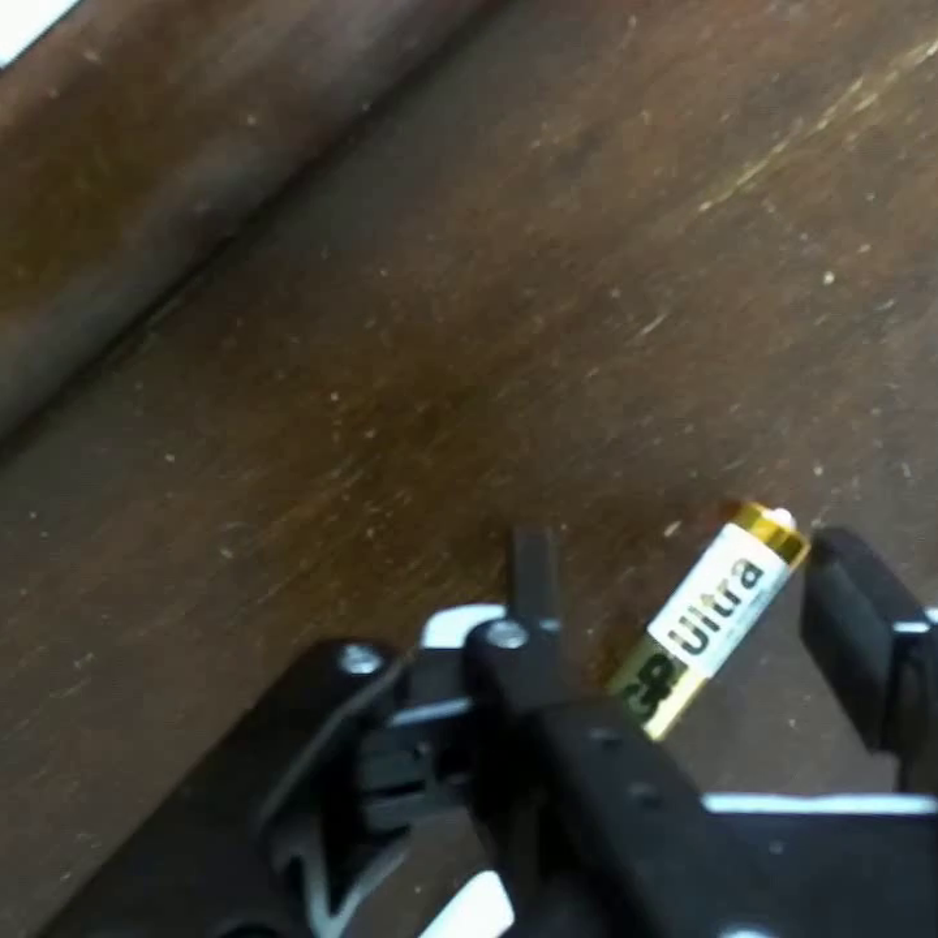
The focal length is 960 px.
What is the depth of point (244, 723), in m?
0.105
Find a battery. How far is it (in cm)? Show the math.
Position in the image: (749, 562)
Endpoints: (675, 591), (741, 640)
Apparent size = sqrt((741 - 675)^2 + (640 - 591)^2) = 82 px
Physical size: about 1.5 cm
Distance = focal length * physical size / apparent size = 960 * 1.5 / 82 = 17.6 cm
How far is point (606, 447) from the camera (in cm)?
17.7
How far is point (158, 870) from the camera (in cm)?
8.4
